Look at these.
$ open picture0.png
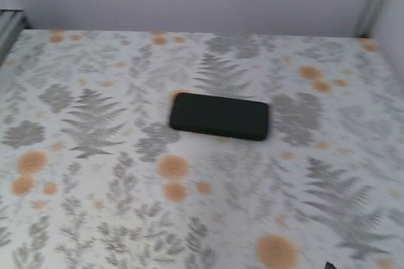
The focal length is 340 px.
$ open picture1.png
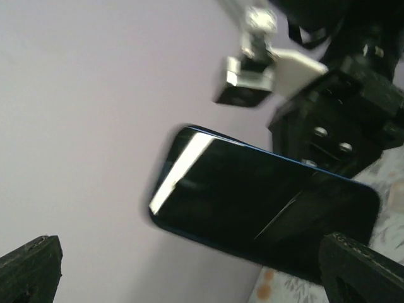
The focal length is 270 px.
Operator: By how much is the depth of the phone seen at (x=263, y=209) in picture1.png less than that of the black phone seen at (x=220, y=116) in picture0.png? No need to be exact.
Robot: 13 inches
